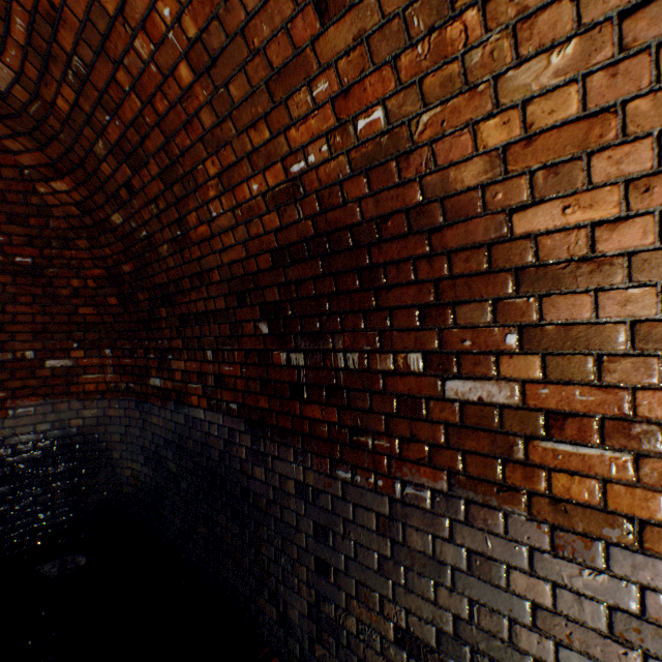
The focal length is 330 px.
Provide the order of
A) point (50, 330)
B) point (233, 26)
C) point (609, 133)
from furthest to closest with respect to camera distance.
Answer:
point (50, 330), point (233, 26), point (609, 133)

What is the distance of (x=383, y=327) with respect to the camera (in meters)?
1.43

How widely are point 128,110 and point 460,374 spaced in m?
2.24

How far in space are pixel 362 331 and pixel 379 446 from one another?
525mm

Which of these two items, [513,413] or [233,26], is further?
[233,26]

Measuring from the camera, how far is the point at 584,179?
911 mm

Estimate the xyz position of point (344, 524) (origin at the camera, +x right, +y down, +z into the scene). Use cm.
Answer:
(7, 97, 165)

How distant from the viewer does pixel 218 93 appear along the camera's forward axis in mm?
1510

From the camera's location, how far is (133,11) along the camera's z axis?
1.44 meters

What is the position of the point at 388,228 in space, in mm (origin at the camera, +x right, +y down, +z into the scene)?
(230, -412, 1324)

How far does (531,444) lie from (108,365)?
157 inches

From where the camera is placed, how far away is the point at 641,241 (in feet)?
2.84

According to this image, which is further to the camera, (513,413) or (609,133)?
(513,413)

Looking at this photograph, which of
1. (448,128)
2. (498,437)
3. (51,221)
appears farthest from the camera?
(51,221)

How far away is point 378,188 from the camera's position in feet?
4.25

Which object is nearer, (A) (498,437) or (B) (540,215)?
(B) (540,215)

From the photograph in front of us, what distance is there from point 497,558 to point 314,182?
5.35 feet

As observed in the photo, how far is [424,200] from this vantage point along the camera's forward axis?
1.20 meters

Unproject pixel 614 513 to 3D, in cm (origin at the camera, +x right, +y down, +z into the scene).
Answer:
(82, 53, 96)

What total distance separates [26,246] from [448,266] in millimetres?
3779

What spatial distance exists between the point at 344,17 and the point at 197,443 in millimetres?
2750

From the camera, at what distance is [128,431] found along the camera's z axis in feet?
11.8

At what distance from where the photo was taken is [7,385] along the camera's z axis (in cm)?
321
